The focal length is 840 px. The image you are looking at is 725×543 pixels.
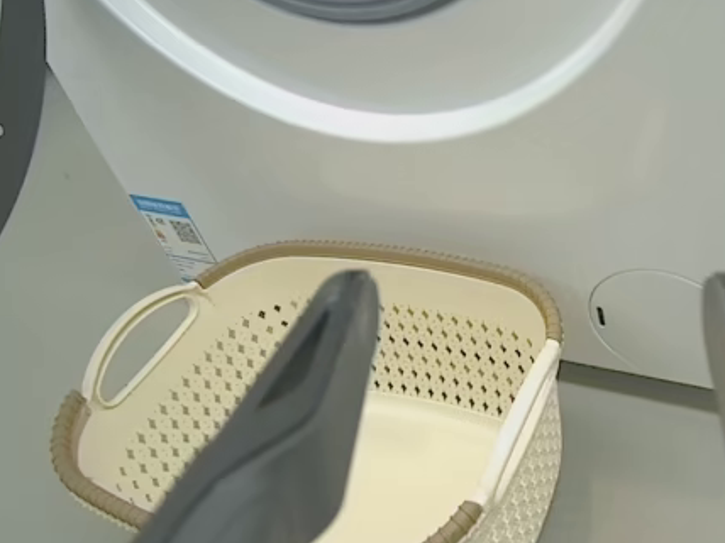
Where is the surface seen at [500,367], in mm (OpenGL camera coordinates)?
(95, -67, -575)

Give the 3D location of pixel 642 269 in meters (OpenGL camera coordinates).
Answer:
(0.176, 0.002, -0.504)

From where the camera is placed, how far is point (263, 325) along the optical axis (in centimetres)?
64.7

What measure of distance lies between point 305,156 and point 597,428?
28.6 cm

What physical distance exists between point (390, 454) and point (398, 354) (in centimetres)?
7.5

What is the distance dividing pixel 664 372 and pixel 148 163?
17.05 inches

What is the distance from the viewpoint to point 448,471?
1.953 ft

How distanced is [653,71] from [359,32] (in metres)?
0.191

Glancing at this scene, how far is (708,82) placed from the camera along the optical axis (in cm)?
40.1

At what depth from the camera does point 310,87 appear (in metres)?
0.571

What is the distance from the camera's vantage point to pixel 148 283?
89.6 centimetres

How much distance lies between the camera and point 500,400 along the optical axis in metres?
0.594

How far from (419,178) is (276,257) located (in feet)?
0.430

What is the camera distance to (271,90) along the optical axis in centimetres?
58.7

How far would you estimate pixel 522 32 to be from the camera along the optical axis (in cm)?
46.0

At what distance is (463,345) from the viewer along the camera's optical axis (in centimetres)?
58.6

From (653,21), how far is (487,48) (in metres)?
0.110

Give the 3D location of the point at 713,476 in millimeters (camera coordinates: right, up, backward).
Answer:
(234, -138, -525)
